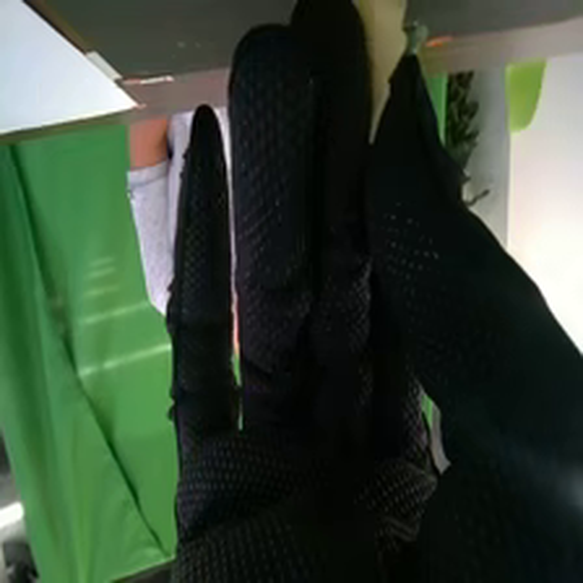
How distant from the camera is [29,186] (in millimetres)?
843

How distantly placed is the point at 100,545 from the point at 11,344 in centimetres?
56.3

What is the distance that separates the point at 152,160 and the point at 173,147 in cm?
5.0

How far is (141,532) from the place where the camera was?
1.214m

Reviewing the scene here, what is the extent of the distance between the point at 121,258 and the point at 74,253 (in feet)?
0.417

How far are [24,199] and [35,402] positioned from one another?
1.209 feet

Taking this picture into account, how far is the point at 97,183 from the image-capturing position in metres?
0.904

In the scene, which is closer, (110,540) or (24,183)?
(24,183)

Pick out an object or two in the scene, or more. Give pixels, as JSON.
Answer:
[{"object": "cream flower", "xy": [381, 45]}]

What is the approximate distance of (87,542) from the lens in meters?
1.111

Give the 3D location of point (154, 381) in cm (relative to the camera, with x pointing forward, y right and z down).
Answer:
(107.1, -51.0, 18.9)

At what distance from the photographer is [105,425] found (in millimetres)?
1031

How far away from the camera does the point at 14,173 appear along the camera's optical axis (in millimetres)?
811

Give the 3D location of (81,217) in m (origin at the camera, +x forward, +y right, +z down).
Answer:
(0.900, -0.656, -0.125)

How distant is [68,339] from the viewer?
0.936 metres

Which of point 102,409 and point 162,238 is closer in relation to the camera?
point 162,238

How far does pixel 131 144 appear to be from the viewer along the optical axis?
669 mm
